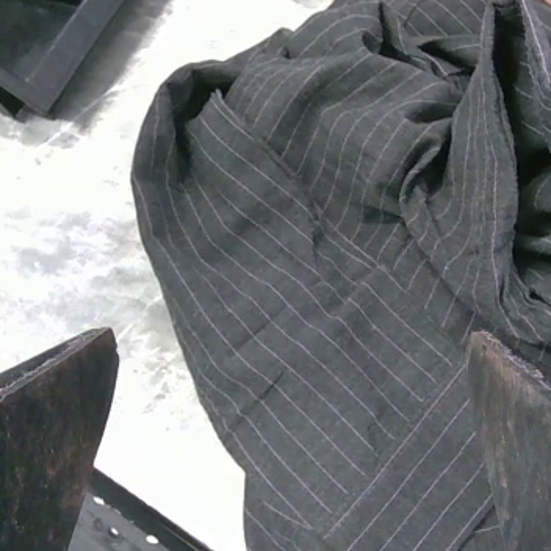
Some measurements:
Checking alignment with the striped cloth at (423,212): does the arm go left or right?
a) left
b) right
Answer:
b
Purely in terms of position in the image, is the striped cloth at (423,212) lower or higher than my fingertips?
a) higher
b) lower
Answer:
a
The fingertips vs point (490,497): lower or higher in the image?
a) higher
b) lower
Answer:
a
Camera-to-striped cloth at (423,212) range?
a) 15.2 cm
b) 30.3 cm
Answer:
b
